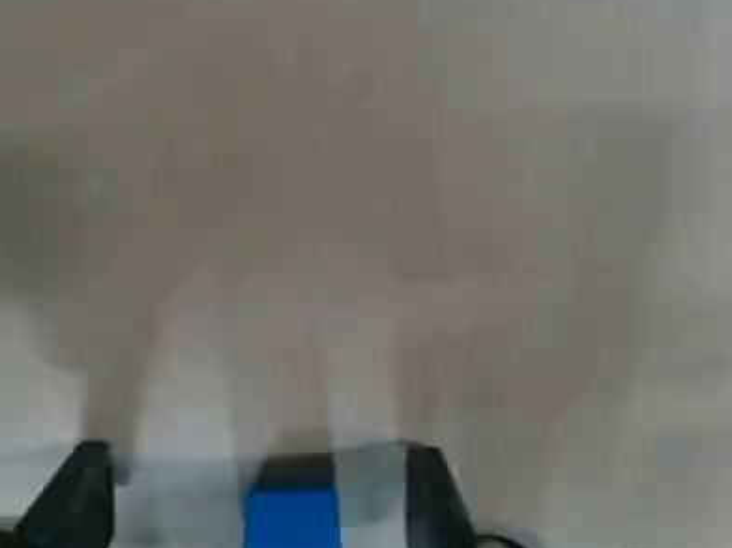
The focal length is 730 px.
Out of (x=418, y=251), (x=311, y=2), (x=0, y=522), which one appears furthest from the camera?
(x=0, y=522)

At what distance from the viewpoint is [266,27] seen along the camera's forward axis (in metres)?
0.11

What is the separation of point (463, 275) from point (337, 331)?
0.03 meters

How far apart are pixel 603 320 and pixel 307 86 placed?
0.239ft

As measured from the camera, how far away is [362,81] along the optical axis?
0.12 m

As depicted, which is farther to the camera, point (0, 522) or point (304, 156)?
point (0, 522)

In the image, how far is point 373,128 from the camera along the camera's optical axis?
121 millimetres

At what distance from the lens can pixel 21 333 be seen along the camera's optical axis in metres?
0.13

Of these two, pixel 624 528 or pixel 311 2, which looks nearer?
pixel 311 2

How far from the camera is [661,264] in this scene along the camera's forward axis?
0.14 metres

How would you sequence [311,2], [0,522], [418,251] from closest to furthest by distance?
[311,2] < [418,251] < [0,522]

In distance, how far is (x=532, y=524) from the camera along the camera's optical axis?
16.7 cm

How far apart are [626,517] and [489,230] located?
0.263 feet

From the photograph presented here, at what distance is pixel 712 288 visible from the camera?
144 mm

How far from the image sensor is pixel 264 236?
0.13 meters

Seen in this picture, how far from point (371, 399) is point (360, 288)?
2.5cm

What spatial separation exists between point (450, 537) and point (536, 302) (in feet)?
0.16

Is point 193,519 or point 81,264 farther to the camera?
point 193,519

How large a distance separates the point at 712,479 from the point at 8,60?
163 millimetres

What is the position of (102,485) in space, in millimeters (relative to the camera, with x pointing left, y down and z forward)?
(50, 40, 135)

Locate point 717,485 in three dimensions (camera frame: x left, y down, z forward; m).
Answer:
(-0.076, 0.046, 0.167)

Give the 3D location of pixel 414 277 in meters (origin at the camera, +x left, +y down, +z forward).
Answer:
(-0.009, 0.001, 0.136)

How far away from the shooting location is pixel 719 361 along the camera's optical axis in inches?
5.98
